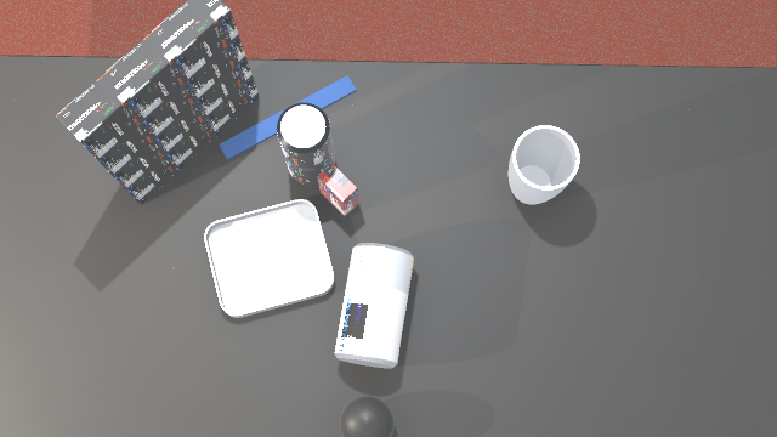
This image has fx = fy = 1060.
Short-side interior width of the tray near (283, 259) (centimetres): 10
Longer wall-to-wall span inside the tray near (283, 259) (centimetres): 12
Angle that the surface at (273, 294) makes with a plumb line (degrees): 90
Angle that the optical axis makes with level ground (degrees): 77
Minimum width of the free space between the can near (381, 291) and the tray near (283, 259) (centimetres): 2
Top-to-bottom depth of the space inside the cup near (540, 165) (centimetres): 10
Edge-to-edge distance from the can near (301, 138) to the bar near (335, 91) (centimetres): 2
